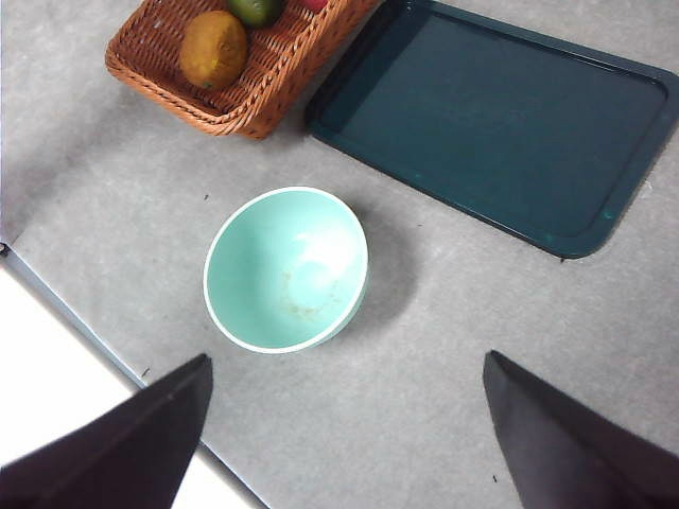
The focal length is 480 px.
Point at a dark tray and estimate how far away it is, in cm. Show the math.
Position in the image: (534, 132)
Edges: (355, 42), (643, 177)
Apparent span = √((643 - 355)² + (177 - 42)²) = 318 px
True span ≈ 26.8 cm
Depth = focal length · true span / apparent span = 480 · 26.8 / 318 = 40.5 cm
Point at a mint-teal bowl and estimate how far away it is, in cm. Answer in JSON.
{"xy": [286, 270], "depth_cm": 38.7}
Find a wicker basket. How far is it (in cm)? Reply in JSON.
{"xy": [289, 50], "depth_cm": 38.8}
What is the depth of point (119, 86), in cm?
52.3
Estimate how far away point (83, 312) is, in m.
0.427
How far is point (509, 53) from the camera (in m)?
0.399
